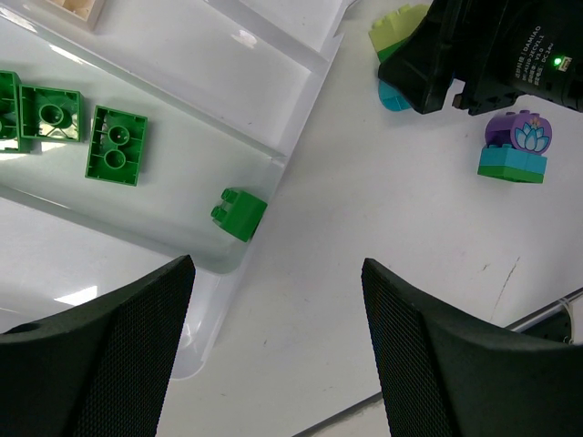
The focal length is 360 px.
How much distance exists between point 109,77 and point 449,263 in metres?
0.37

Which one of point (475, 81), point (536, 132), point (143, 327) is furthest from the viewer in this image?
point (536, 132)

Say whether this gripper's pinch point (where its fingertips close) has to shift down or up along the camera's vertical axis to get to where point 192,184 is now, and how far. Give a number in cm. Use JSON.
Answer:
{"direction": "up", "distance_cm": 4.6}

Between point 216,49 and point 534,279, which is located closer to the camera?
point 216,49

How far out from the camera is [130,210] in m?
0.27

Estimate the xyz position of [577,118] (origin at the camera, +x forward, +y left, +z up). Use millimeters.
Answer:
(439, -358, 127)

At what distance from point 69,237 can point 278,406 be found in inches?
9.44

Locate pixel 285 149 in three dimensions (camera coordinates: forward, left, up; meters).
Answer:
(0.285, 0.004, 0.057)

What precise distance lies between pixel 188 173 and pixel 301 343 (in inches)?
7.51

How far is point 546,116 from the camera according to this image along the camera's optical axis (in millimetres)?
417

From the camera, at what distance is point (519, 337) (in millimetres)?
74

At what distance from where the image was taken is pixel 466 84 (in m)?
0.24

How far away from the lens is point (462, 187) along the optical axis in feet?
1.27

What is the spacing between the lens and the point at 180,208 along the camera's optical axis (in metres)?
0.28

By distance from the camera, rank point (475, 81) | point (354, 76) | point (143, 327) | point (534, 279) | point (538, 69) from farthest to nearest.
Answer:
1. point (534, 279)
2. point (354, 76)
3. point (475, 81)
4. point (538, 69)
5. point (143, 327)

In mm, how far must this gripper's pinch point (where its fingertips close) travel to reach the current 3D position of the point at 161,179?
159

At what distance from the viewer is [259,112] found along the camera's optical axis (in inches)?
11.42

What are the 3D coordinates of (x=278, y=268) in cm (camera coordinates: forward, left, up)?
(32.1, 1.1, -4.2)

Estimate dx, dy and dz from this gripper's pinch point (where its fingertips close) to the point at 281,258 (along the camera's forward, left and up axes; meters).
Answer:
(0.171, 0.002, -0.016)

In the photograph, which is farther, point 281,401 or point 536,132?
point 536,132

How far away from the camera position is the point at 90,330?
7.5cm

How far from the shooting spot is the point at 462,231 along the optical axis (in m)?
0.40

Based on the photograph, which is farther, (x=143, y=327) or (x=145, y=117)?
(x=145, y=117)

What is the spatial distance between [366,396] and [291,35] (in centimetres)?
35.7

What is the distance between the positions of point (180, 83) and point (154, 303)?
8.13 inches

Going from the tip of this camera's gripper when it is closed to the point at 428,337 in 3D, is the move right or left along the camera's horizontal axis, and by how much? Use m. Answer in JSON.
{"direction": "right", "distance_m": 0.038}

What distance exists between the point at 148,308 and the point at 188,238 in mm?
184
